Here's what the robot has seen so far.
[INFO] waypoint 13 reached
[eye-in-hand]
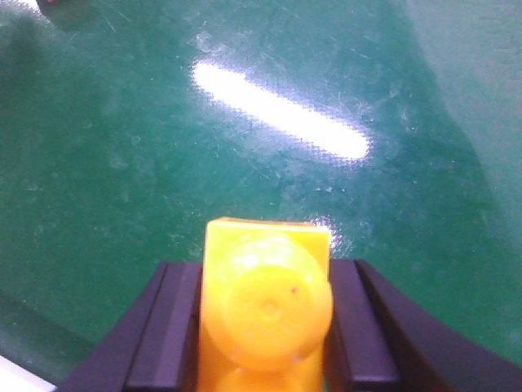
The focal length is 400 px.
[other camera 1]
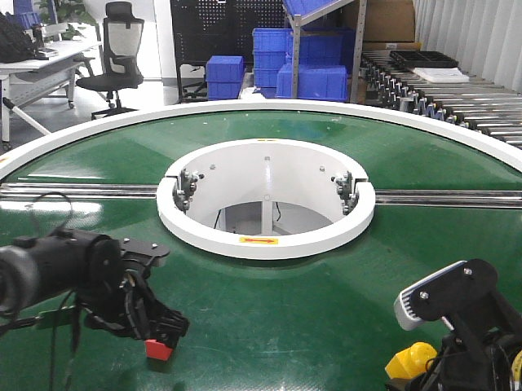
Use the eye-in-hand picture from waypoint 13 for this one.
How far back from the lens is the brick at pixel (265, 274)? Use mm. Roughly 91 mm.
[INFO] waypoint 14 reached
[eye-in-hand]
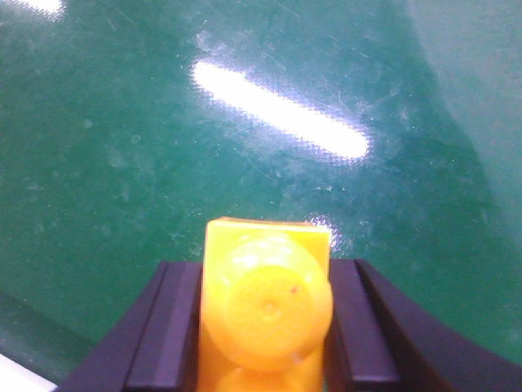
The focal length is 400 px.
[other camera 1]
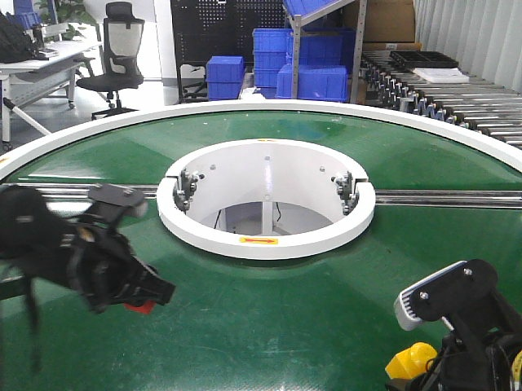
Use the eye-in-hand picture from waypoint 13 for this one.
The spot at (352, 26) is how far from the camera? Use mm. Depth: 415 mm.
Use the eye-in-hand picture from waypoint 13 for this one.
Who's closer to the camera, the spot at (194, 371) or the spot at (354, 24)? The spot at (194, 371), it seems.
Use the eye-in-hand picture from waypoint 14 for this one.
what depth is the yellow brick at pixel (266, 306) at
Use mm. Roughly 88 mm from the viewpoint.
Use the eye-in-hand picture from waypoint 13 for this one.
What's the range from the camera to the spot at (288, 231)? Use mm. Depth: 102 mm.
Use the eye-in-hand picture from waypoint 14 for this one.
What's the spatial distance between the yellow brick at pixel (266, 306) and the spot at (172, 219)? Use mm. I'd say 233 mm.
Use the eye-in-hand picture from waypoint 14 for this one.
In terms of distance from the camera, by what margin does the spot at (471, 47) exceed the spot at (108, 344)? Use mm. My estimate is 343 mm.
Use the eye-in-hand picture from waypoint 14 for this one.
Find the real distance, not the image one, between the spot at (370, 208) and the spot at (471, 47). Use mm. approx 224 mm
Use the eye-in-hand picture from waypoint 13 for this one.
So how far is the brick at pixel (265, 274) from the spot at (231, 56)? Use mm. I get 322 mm.
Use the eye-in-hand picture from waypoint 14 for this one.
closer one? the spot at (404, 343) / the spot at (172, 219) The spot at (404, 343) is closest.
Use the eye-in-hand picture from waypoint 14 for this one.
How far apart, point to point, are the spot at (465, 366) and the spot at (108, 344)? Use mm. Straight line: 66 mm.
